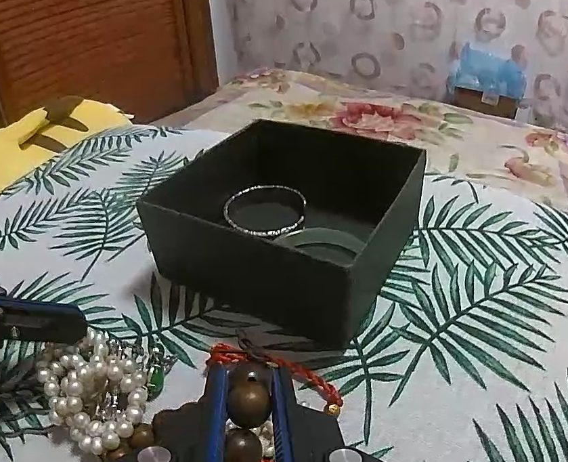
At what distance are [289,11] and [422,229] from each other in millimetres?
2106

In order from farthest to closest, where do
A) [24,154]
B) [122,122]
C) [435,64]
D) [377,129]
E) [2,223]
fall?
1. [435,64]
2. [377,129]
3. [122,122]
4. [24,154]
5. [2,223]

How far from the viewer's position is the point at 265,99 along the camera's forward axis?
50.90 inches

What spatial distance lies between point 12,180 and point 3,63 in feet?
1.345

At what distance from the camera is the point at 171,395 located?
0.183m

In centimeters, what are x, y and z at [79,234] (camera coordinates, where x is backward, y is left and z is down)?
(-30.1, 16.0, 0.0)

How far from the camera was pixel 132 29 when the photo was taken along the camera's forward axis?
109.4cm

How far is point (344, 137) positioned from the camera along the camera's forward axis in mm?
275

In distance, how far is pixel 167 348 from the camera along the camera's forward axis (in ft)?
0.681

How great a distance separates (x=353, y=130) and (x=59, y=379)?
108.4 cm

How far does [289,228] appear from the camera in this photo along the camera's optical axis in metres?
0.267

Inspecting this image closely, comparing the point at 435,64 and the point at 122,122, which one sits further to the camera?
the point at 435,64

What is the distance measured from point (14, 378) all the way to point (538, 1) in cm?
218.4

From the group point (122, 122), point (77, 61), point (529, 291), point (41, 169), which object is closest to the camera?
point (529, 291)

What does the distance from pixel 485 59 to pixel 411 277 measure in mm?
1928

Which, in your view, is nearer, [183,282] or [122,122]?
[183,282]

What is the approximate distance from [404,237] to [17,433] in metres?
0.244

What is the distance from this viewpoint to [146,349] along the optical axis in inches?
8.15

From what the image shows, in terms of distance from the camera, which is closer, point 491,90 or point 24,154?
point 24,154

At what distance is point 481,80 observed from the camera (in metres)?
1.717

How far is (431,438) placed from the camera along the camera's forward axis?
158 millimetres

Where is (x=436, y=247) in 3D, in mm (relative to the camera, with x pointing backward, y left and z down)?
(-262, -100, 9)

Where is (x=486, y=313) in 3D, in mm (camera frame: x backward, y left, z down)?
(-214, -116, 44)
